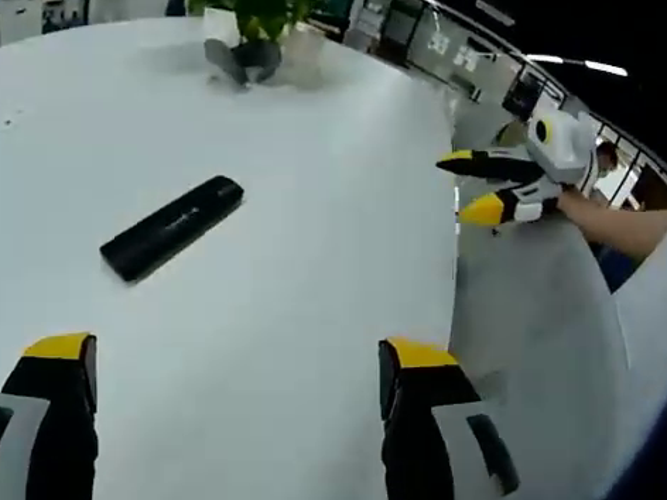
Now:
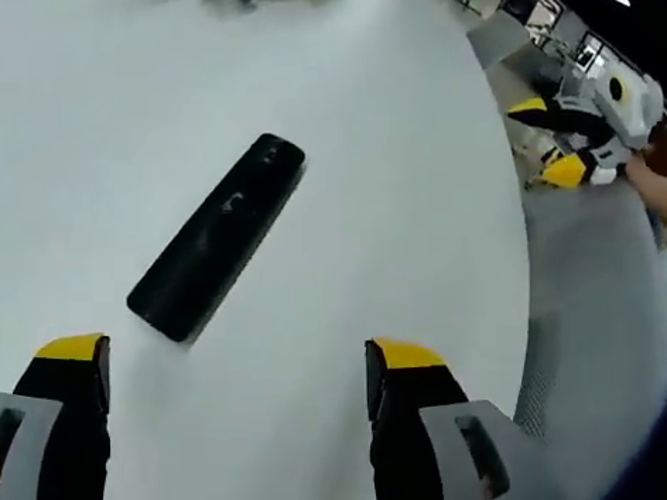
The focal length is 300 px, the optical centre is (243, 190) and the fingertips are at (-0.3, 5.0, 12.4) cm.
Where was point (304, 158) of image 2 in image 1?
[243, 194]
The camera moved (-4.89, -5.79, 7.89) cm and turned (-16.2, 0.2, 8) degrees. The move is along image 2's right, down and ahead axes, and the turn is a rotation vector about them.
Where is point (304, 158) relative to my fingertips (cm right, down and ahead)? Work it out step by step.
Match in image 1: (243, 194)
Lens distortion: small
Corrected for the turn = (243, 194) rotated by (16.2, -0.2, -8) degrees = (236, 107)
Shift in x = 236 - 304 = -68 px
Pixels from centre = 236 - 243 = -7 px
Depth = (focal length * move right - pixels from centre * move ahead) / shift = (300 * (-4.89) - (-7) * 7.89) / (-68) = (-1467 - (-55.23)) / (-68) = -1411.77 / (-68) = 20.8 cm
Right of the camera = (x - centre x) * depth / focal length = (304 - 243) * 20.8 / 300 = 4.2 cm
Down from the camera = (y - centre y) * depth / focal length = (158 - 190) * 20.8 / 300 = -2.2 cm
From the fingertips = (right, down, depth) - fingertips = (4.2, -2.2, 20.8) - (-0.3, 5.0, 12.4) = (4.5, -7.2, 8.4) cm
Would closing now pinch that exact spot? no
